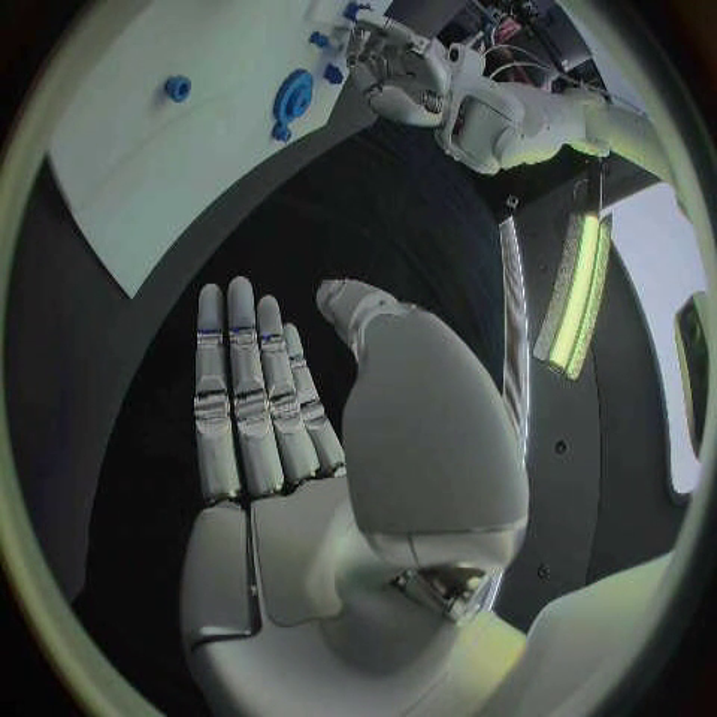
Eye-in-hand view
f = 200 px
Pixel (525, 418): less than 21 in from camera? no
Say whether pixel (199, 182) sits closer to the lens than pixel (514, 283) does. yes
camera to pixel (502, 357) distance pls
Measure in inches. 57.3 in
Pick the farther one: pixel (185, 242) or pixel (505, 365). pixel (505, 365)
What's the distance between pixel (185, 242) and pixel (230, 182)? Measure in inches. 3.3 in
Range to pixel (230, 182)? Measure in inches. 7.6 in
